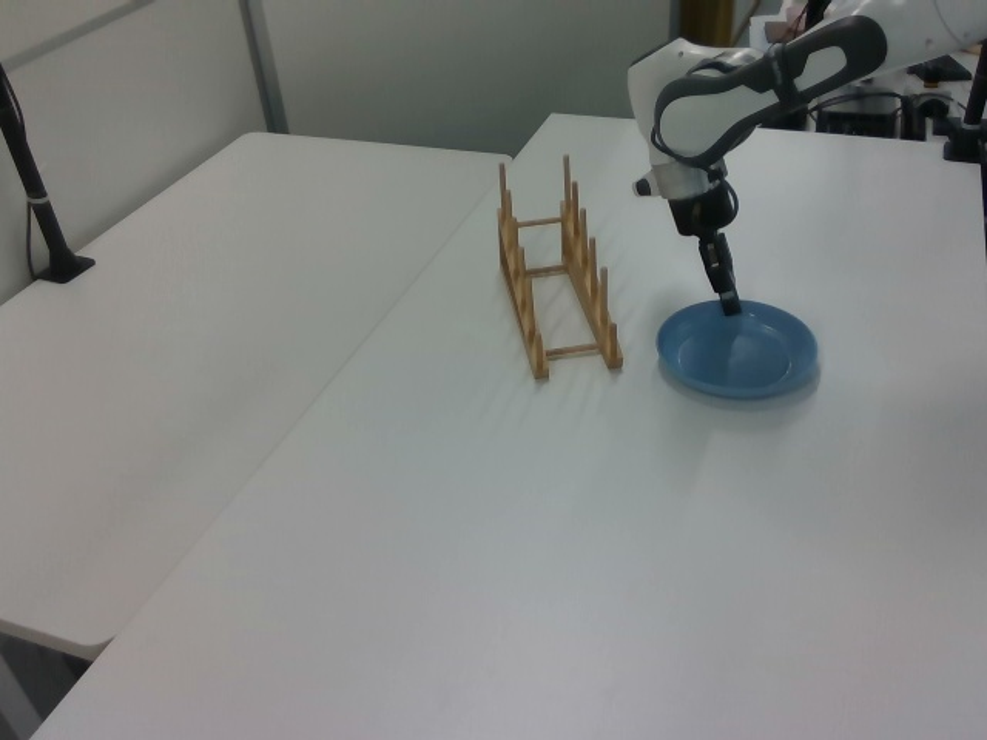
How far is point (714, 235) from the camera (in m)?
1.200
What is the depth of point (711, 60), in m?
1.101
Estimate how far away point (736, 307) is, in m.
1.255
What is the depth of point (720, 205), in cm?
119.2
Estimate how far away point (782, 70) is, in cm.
96.2
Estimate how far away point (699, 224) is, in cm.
119.8
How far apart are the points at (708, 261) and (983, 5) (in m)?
0.440
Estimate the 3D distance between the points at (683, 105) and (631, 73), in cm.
14.9
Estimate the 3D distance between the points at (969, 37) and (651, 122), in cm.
36.5
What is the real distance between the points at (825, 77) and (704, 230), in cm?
28.6
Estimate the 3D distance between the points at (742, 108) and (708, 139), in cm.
4.9
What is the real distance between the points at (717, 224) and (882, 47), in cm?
32.1
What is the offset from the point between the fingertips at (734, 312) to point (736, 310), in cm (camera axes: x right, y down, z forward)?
-0.3, -0.1, -1.8
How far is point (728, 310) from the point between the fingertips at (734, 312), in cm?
2.1
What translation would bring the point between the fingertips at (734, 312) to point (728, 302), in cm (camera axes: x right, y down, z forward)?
-1.4, -1.1, -2.1
